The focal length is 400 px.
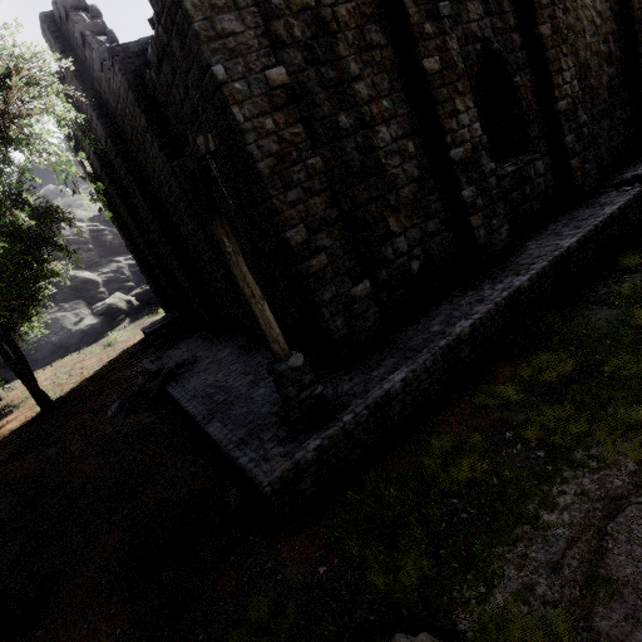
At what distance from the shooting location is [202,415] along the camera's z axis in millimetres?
9311

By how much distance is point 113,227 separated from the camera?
3777 cm

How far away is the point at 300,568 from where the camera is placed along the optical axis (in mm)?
5229

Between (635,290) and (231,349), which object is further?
(231,349)

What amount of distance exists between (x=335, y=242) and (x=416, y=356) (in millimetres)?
2810

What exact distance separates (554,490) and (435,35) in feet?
31.1

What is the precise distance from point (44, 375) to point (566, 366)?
27.3 m

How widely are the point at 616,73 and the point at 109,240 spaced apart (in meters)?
36.3

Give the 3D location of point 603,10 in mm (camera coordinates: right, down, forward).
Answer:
(8847, -9750, 13525)

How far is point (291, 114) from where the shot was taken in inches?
301

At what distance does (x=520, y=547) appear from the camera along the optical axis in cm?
434

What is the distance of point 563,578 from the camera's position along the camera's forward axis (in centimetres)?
390

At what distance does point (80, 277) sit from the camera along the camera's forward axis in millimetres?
31806

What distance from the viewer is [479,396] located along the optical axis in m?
7.08

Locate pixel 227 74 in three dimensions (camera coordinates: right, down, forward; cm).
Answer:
(-163, -424, 699)

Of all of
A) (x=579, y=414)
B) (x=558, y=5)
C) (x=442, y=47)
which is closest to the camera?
(x=579, y=414)

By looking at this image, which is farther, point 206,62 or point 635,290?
point 635,290

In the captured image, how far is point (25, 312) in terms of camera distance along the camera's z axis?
19090 mm

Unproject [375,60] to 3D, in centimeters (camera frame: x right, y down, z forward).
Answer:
(114, -559, 892)

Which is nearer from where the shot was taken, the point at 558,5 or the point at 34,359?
the point at 558,5

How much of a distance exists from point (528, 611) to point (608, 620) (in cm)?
61

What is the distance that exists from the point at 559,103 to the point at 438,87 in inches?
187

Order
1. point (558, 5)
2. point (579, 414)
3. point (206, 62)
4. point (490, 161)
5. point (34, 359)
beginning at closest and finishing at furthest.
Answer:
1. point (579, 414)
2. point (206, 62)
3. point (490, 161)
4. point (558, 5)
5. point (34, 359)
